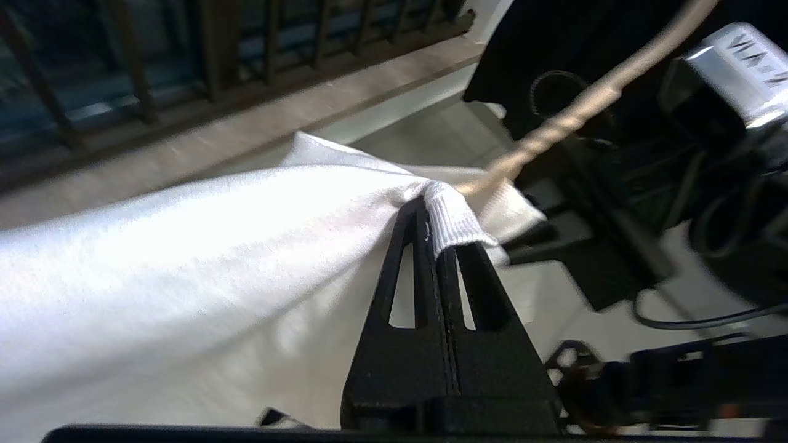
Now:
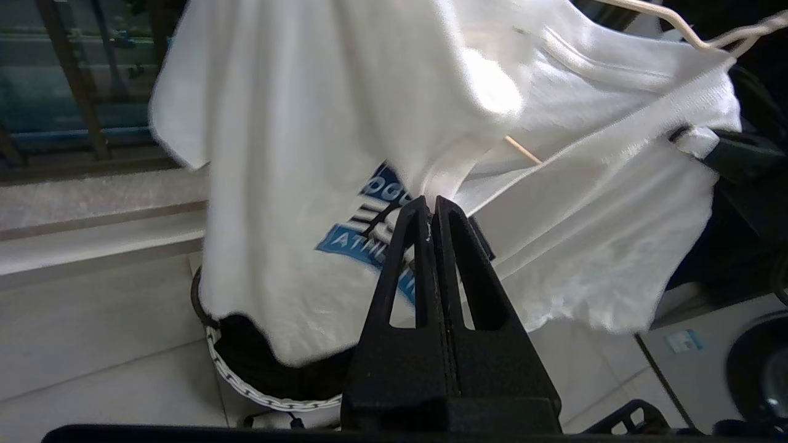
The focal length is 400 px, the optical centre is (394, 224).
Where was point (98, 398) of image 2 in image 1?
out of view
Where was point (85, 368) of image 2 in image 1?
out of view
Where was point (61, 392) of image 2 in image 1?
out of view
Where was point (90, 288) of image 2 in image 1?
out of view
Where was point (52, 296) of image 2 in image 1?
out of view
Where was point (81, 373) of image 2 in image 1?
out of view
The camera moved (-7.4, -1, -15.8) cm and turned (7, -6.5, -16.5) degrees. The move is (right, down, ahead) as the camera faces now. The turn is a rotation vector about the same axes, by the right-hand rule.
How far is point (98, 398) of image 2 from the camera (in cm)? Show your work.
Match in image 1: out of view, so can't triangulate
Depth by eye: about 88.7 cm
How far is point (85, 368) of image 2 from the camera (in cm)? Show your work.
Match in image 1: out of view, so can't triangulate
Depth by eye: about 90.3 cm
